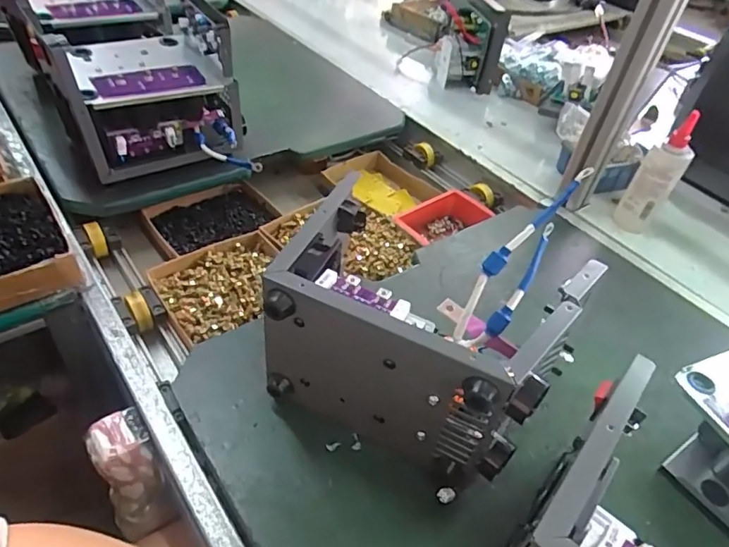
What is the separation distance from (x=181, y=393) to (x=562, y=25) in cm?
156.0

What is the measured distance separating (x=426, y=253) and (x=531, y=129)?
1.602ft

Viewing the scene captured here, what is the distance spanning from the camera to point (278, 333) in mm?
444

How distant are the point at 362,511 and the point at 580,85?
83.2 cm

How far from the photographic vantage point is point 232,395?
0.500 meters

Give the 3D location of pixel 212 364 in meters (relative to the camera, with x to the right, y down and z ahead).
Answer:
(-0.154, 0.092, 0.527)

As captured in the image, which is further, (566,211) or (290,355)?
(566,211)

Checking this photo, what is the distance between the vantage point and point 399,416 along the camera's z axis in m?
0.432

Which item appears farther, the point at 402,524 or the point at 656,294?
the point at 656,294

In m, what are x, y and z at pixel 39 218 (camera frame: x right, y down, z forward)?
(-0.378, -0.063, 0.604)

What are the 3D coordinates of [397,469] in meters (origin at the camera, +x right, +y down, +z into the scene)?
(0.029, 0.172, 0.455)

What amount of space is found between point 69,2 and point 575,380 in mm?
927

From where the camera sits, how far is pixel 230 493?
42.7 cm

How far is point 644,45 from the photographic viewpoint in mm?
636

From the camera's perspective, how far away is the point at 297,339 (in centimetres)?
43.7

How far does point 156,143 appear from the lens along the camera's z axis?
2.360ft

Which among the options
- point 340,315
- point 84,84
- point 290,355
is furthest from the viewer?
point 84,84

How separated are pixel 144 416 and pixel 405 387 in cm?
24.9

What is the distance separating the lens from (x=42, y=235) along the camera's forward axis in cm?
59.2

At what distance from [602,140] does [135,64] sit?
0.644m

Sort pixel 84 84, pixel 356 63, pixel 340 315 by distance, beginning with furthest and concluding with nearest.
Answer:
pixel 356 63
pixel 84 84
pixel 340 315

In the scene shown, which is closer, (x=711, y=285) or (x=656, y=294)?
(x=656, y=294)

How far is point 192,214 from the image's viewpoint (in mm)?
785
